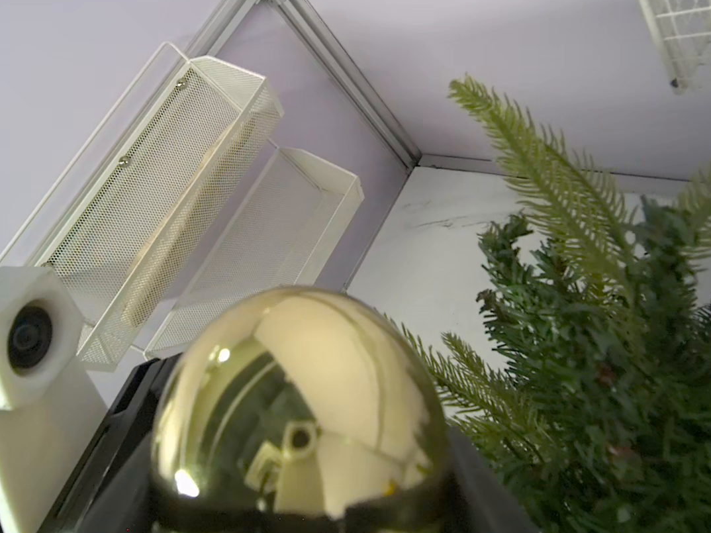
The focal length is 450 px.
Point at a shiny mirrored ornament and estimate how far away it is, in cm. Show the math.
Pixel: (300, 436)
Endpoints: (153, 446), (447, 446)
Apparent span = 447 - 153 = 294 px
Actual span ≈ 4.8 cm
Depth = focal length · actual span / apparent span = 450 · 4.8 / 294 = 7.3 cm
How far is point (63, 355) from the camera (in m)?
0.144
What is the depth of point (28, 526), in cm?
14.5
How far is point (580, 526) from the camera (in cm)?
11.7
